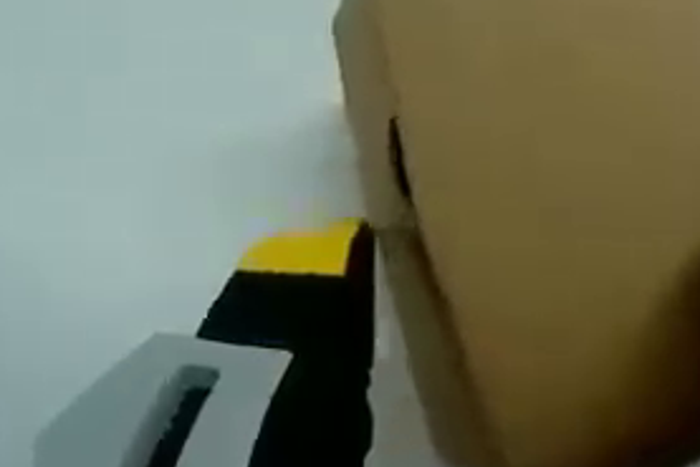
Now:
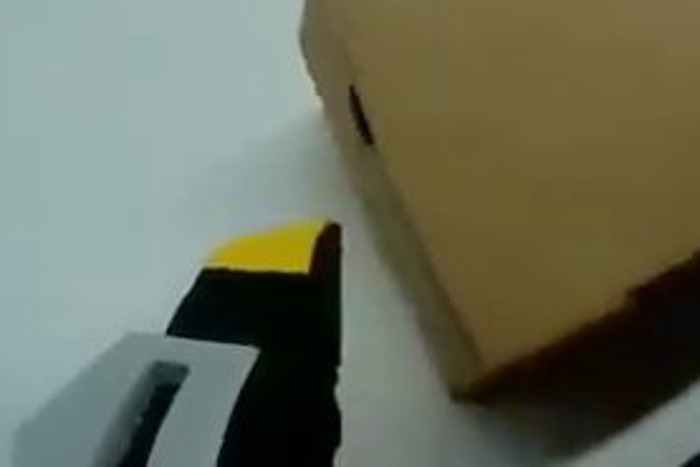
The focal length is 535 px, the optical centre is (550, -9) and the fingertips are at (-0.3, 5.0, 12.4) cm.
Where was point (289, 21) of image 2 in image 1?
[326, 4]
